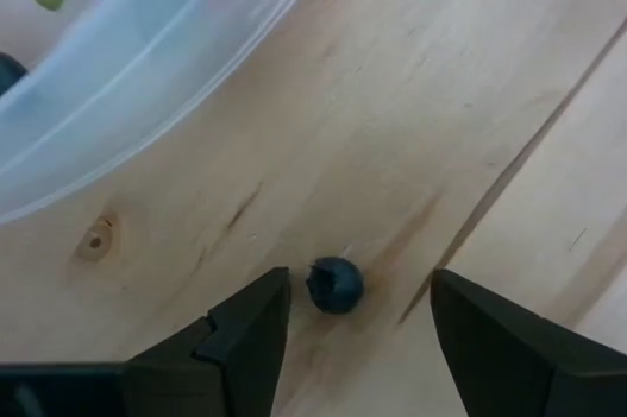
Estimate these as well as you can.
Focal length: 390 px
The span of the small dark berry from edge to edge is 1.6 cm.
